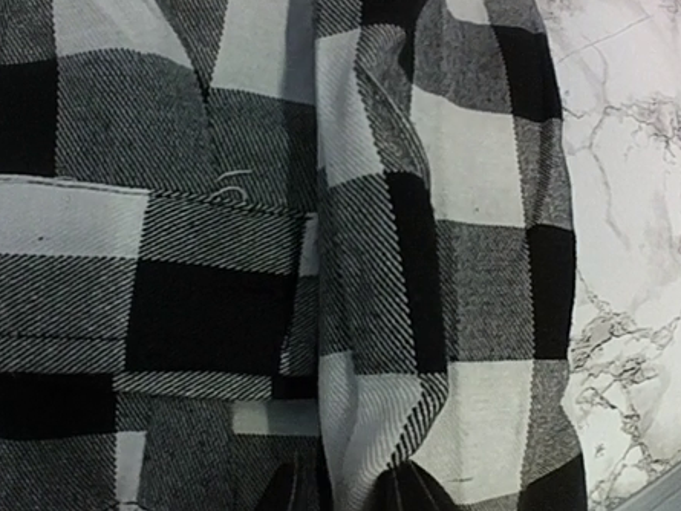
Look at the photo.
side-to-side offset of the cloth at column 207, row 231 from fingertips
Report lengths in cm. Close to 3.3 cm left.
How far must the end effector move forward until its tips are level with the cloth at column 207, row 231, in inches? 1.7 in more.
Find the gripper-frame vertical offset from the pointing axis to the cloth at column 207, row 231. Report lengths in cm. Move the gripper 3.4 cm up.
